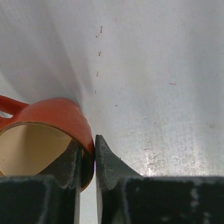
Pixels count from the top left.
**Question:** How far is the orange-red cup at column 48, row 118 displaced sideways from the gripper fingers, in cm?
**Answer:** left 2

